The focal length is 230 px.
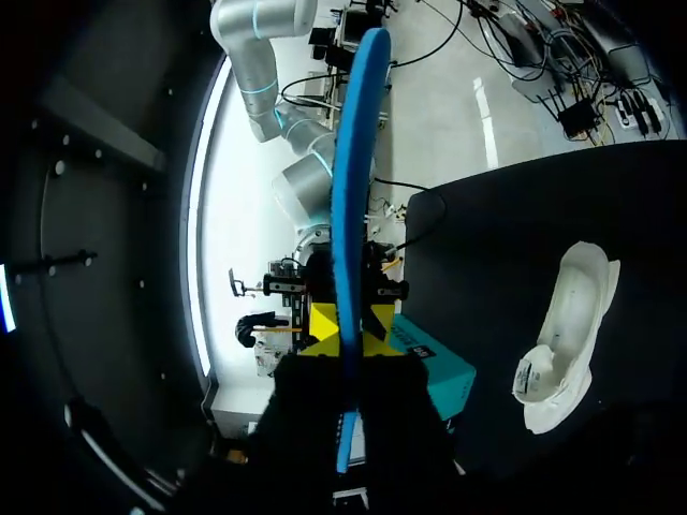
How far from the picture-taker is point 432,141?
1.758 meters

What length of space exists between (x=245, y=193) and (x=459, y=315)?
3.021m

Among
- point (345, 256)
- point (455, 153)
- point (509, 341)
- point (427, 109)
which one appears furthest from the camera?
point (427, 109)

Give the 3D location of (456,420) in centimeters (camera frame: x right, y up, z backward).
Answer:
(26.0, -40.1, -38.5)

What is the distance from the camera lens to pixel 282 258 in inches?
117.34

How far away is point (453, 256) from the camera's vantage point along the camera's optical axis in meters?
0.500

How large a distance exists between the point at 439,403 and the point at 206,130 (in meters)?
3.549

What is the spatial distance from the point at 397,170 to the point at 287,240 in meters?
1.689

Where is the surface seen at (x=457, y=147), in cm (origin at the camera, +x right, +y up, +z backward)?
(83.3, 80.1, -144.1)

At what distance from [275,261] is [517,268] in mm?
2913

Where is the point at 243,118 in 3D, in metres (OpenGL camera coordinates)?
(-1.557, 1.996, -2.663)

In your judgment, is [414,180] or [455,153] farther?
[414,180]

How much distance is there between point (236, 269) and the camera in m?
2.847

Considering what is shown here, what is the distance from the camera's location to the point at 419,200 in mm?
660

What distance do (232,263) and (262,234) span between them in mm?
592

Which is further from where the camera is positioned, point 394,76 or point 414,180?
point 394,76

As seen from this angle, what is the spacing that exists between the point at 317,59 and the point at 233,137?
161.1 centimetres

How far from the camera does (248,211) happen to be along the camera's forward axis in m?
2.828

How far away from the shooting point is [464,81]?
47.07 inches

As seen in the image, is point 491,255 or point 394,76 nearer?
point 491,255

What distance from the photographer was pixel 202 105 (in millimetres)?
2209

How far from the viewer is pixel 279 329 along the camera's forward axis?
254.8 centimetres

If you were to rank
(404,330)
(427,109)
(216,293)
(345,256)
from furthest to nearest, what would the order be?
(216,293) > (427,109) > (404,330) > (345,256)
